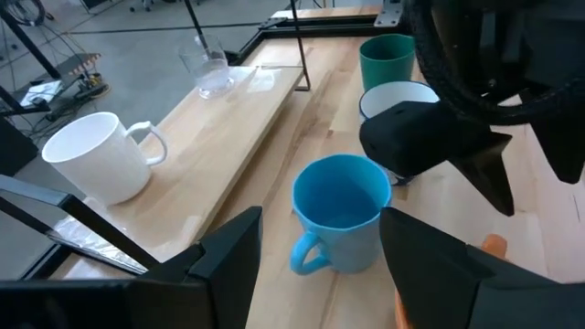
A sideways reach starts at the light blue cup at (x=342, y=190) and ends at the white mug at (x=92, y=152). Which image direction is that, right or left? Answer: Left
After mirroring the image left-to-right, would the white mug sit to the right or left of the white cup at (x=388, y=94)? Answer: Right
If only the left half of the picture were blacked out, would the white cup at (x=388, y=94) be mostly blacked out too? Answer: No
